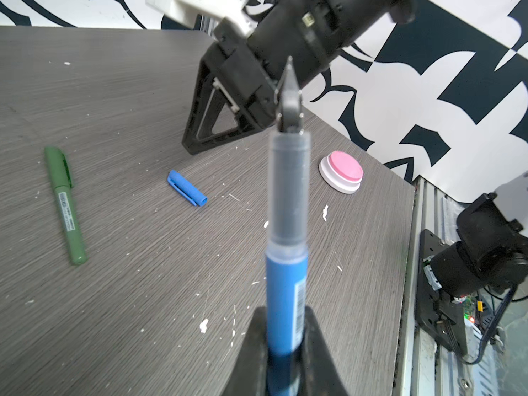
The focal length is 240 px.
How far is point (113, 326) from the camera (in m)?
0.193
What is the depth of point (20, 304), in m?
0.180
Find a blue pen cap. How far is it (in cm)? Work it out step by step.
Pixel: (179, 182)
Opposite edges: (169, 174), (204, 204)
Size in the image = √((204 − 169)² + (204 − 174)²) = 46 px
True size ≈ 5.8 cm
Depth = focal length × true size ÷ size in the image = 240 × 5.8 ÷ 46 = 30.3 cm
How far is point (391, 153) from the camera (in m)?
0.637
